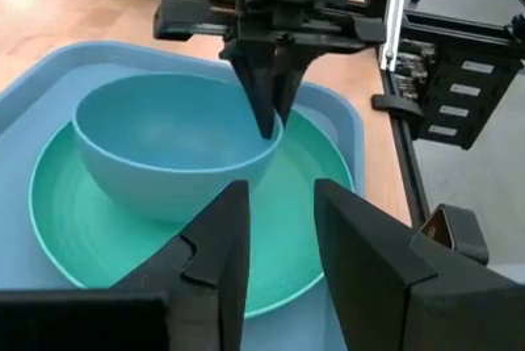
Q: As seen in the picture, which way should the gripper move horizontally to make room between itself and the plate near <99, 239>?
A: right
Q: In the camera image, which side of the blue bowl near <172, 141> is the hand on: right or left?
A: right
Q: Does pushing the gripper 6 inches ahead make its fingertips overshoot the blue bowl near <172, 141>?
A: no
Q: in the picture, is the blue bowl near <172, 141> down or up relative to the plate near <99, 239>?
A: up
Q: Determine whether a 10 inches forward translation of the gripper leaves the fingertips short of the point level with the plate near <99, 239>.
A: no
